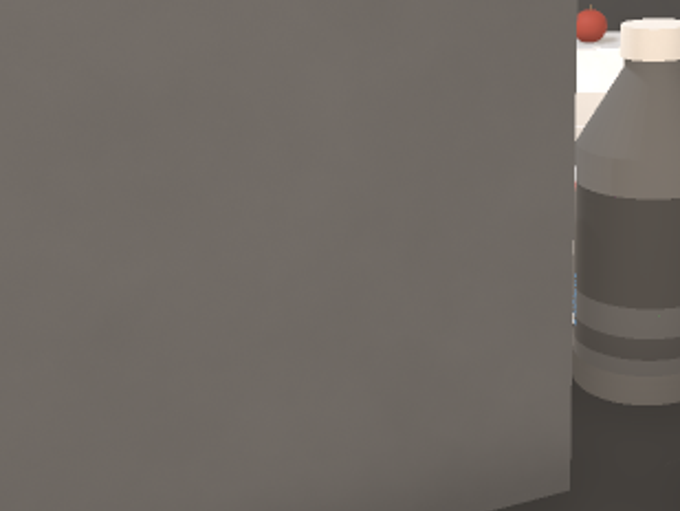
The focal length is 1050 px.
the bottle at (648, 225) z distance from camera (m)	0.440
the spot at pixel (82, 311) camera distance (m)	0.331
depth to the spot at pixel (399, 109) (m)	0.340
